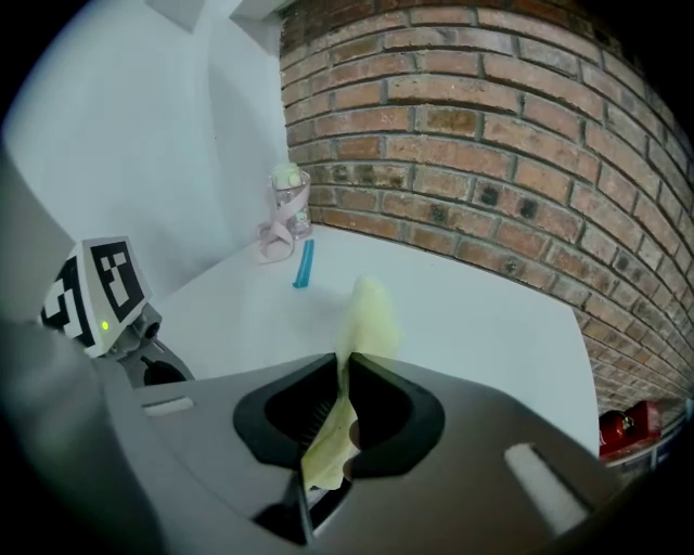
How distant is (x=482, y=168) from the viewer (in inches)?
7.93

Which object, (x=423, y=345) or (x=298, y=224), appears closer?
(x=423, y=345)

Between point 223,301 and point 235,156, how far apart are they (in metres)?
0.352

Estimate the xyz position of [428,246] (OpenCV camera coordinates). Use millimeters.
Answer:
(186, -64, 338)

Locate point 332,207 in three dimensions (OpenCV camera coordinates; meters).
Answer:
(-0.037, -0.186, 0.428)

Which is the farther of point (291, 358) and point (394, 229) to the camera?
point (394, 229)

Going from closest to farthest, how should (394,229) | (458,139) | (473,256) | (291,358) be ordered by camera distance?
(291,358) < (458,139) < (473,256) < (394,229)

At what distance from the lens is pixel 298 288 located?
27.0 cm

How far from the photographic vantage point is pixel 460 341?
178 millimetres

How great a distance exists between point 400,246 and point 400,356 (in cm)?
25.7

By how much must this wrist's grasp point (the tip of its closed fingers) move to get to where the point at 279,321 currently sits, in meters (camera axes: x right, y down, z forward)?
(-0.088, 0.013, 0.112)

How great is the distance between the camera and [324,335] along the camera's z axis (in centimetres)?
20.1

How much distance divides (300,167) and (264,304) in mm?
391

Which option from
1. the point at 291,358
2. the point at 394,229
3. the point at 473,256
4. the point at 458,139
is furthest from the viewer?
the point at 394,229

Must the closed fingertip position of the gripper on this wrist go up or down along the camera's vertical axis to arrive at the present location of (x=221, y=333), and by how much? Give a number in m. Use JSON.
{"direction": "down", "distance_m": 0.033}

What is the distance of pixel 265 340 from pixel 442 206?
380 millimetres

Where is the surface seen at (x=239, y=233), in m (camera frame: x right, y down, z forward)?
(-0.296, -0.116, 0.399)

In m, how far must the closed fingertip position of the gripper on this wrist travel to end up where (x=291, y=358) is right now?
0.102

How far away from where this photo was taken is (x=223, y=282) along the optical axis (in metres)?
0.291

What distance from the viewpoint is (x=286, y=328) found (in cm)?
20.9

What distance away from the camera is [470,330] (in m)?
0.188

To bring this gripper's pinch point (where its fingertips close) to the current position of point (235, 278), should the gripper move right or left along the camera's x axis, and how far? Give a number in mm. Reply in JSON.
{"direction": "left", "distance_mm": 220}

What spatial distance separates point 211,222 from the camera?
33.2 centimetres

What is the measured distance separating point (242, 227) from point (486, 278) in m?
0.601

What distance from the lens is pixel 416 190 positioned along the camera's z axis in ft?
0.950

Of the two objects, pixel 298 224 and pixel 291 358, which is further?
pixel 298 224

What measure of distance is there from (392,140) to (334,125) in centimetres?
14.4
